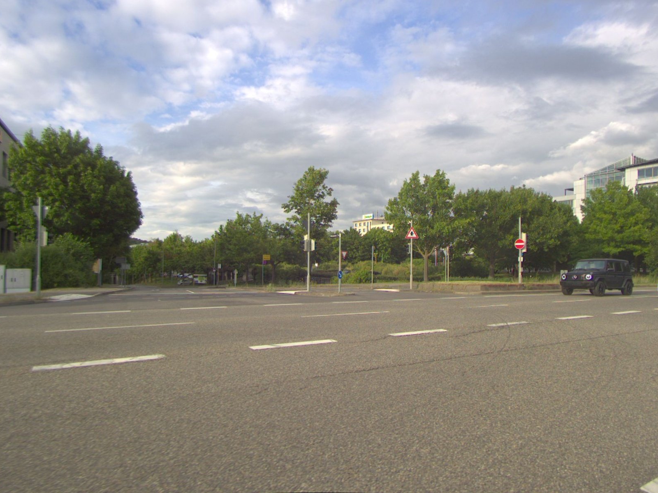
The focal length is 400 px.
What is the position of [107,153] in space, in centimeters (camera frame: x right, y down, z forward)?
(-2019, -819, 3653)

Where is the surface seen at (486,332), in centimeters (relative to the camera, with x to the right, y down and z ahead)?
(308, 163, 796)

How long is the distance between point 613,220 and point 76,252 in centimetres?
5972

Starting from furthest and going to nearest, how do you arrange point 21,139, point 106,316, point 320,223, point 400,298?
point 320,223
point 21,139
point 400,298
point 106,316

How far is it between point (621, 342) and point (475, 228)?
36495 millimetres

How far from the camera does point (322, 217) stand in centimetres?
4833

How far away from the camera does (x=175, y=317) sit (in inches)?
388

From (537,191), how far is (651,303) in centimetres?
3354

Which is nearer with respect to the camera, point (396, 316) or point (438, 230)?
point (396, 316)

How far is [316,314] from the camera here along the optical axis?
10790mm

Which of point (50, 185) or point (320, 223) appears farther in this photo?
point (320, 223)

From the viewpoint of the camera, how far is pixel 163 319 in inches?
374

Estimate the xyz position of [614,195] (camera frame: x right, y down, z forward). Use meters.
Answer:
(36.11, -6.22, 52.06)

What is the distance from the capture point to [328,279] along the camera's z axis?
142ft

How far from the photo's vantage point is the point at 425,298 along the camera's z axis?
1631 centimetres

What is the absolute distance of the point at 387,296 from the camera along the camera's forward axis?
17235 mm

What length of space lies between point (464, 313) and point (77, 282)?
25.3 m

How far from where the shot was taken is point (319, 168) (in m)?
46.5

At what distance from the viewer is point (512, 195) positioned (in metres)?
47.0

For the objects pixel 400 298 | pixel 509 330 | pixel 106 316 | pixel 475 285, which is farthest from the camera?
pixel 475 285

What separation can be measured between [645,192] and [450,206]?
1505 inches

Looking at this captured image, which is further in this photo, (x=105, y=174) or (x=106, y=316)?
(x=105, y=174)

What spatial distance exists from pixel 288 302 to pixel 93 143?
31734 mm
